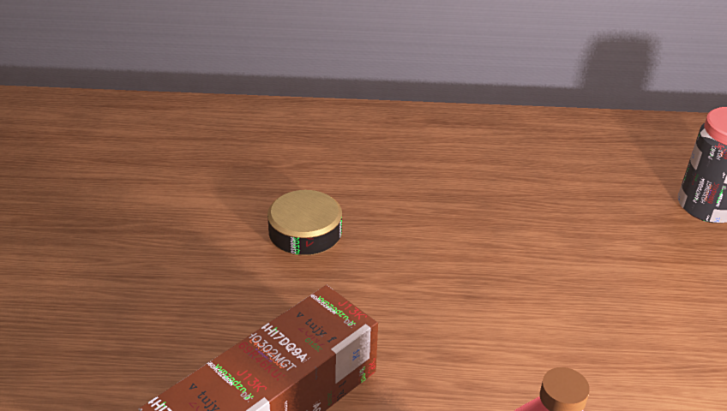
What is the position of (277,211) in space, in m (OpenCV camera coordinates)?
(-0.098, 0.006, 0.927)

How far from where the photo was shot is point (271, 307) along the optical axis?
33.69 inches

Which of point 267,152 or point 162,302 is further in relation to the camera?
point 267,152

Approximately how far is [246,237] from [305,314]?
21.6 centimetres

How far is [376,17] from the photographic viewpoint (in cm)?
124.0

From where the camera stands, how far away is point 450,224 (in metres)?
0.97

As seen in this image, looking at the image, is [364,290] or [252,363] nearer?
[252,363]

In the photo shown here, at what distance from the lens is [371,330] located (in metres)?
0.75

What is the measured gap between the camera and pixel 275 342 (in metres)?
0.72

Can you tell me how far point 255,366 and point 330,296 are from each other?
106 millimetres

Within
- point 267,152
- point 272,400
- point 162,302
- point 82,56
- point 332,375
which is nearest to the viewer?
point 272,400

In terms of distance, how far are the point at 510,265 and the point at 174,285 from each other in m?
0.37

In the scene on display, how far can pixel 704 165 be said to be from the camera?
945 mm

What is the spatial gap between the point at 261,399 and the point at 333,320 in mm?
107

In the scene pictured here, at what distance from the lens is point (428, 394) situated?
77.2cm

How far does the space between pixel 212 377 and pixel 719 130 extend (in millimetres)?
618

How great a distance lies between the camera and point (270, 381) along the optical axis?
0.69 metres

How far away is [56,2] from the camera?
124.5cm

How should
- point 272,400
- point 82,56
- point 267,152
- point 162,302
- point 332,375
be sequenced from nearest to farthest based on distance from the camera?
point 272,400
point 332,375
point 162,302
point 267,152
point 82,56

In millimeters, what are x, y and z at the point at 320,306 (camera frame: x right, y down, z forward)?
(-40, 94, 762)

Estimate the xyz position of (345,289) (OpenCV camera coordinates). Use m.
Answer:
(-0.020, 0.091, 0.879)

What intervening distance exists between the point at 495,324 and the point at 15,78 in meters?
0.92

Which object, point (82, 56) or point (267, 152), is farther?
point (82, 56)
